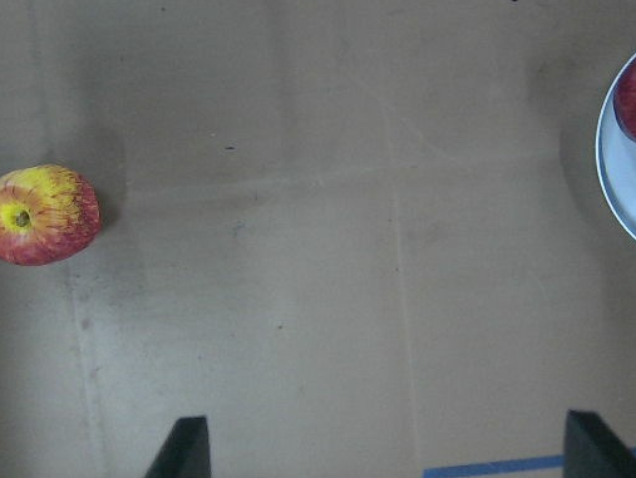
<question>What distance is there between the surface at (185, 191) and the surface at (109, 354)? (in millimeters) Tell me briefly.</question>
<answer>Roughly 139 millimeters.</answer>
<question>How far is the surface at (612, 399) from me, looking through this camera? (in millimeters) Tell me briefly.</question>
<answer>Estimated at 451 millimeters.</answer>
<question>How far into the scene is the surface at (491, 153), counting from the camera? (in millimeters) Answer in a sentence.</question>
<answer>The surface at (491, 153) sits about 432 millimeters away.</answer>
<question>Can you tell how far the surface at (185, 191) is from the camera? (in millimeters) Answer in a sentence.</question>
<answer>I'd estimate 443 millimeters.</answer>
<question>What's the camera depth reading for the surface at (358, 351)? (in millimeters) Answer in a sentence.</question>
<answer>It's about 453 millimeters away.</answer>
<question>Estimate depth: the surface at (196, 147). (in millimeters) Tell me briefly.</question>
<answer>Estimated at 439 millimeters.</answer>
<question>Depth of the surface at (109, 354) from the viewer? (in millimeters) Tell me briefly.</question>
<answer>Roughly 459 millimeters.</answer>
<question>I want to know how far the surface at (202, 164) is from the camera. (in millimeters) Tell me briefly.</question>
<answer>440 millimeters, roughly.</answer>
